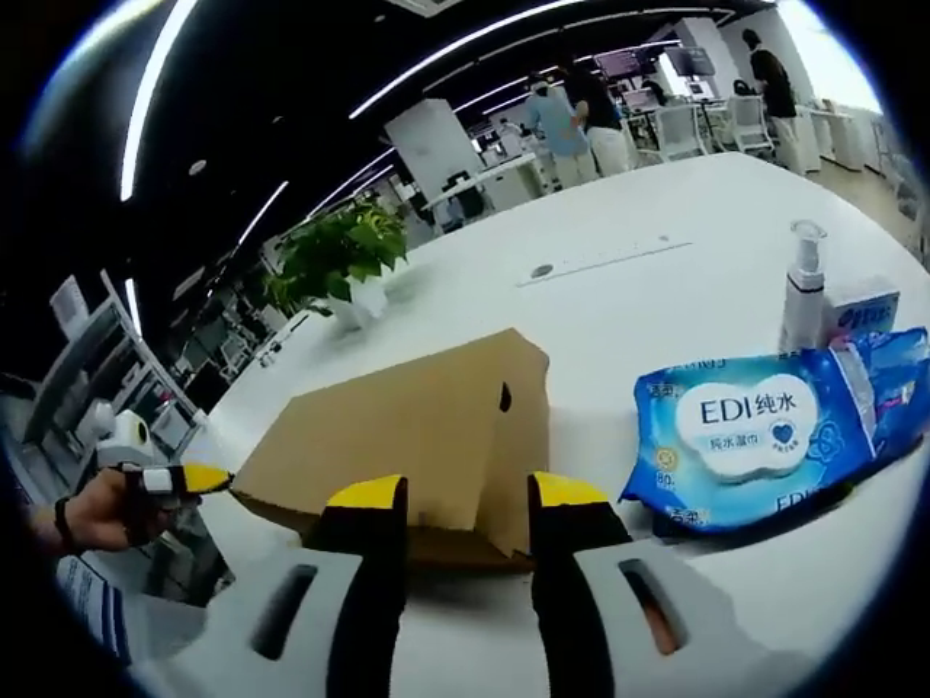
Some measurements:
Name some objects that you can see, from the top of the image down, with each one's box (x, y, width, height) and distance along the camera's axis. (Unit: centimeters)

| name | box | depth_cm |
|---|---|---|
| white office chair | [639, 105, 70, 58] | 140.3 |
| green potted plant | [266, 202, 141, 125] | 61.1 |
| brown cardboard box | [232, 330, 317, 237] | 15.0 |

